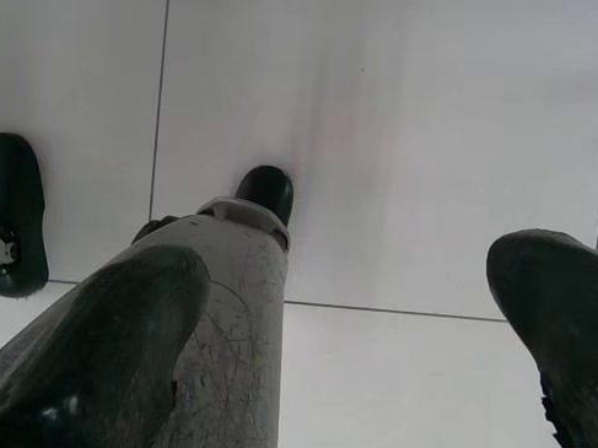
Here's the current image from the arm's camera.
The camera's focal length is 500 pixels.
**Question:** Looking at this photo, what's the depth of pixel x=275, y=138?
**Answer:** Approx. 55.6 centimeters

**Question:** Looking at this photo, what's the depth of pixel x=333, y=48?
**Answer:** Approx. 53.9 centimeters

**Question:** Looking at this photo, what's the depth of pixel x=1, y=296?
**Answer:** Approx. 59.6 centimeters

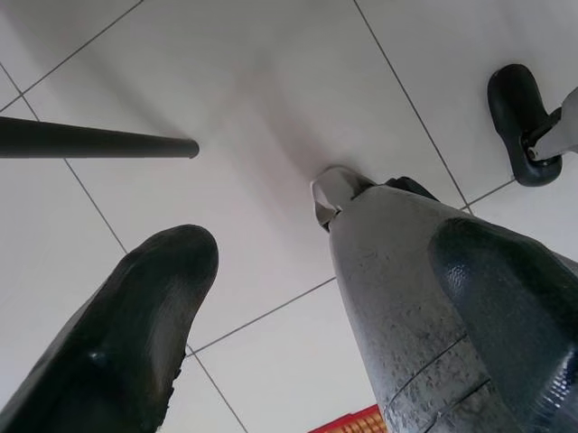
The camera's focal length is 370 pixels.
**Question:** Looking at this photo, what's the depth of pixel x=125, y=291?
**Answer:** Approx. 6.5 centimeters

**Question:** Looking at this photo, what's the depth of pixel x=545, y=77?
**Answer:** Approx. 56.8 centimeters

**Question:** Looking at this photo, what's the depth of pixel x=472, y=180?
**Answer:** Approx. 60.0 centimeters

